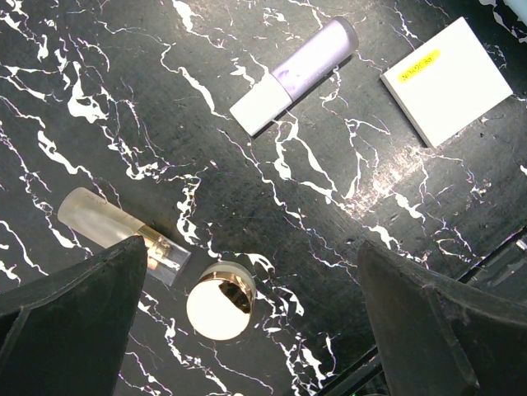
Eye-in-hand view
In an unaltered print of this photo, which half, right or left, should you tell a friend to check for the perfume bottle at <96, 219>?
left
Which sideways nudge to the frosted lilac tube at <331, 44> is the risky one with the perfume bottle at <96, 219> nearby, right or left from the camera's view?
left
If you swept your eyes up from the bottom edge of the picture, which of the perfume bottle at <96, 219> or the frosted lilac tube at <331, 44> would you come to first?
the perfume bottle
